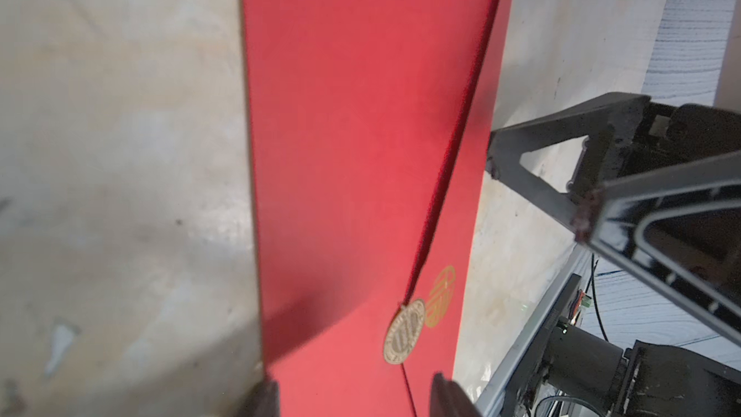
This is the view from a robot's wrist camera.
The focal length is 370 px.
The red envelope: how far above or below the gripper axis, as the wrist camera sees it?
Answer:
About 3.1 inches up.
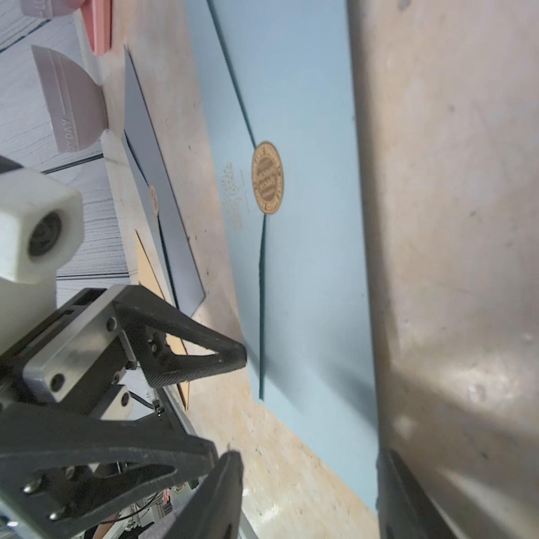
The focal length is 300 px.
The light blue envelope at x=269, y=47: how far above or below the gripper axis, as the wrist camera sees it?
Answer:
About 4.3 inches up.
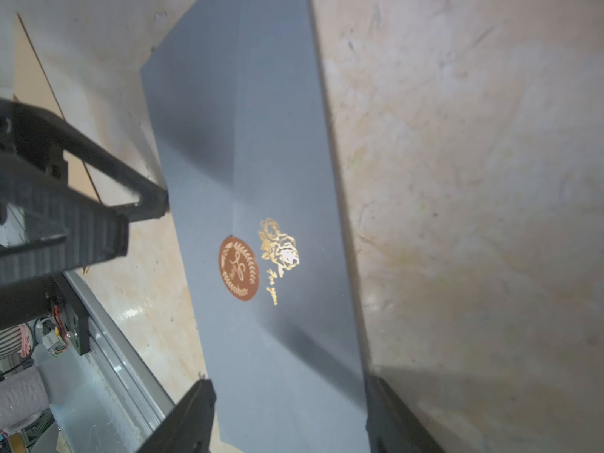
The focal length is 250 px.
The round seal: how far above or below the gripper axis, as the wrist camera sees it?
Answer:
About 1.0 inches up.
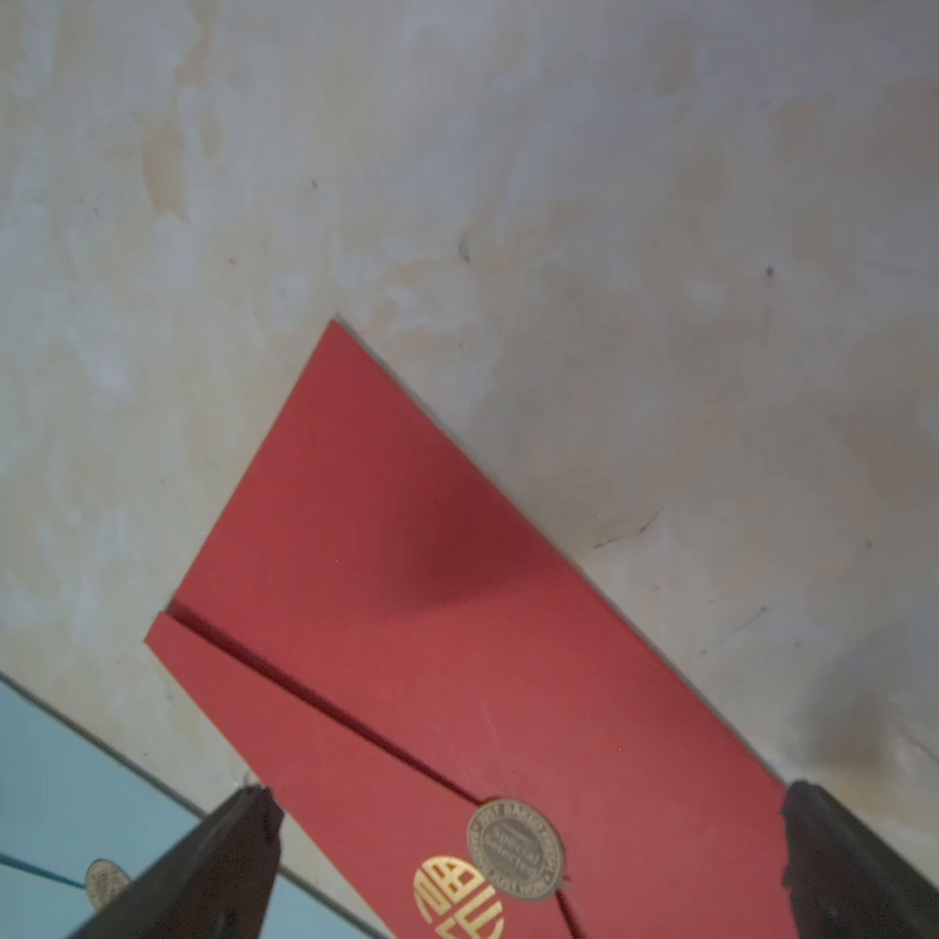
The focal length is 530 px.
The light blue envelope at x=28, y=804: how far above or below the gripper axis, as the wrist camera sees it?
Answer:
About 3.5 inches down.
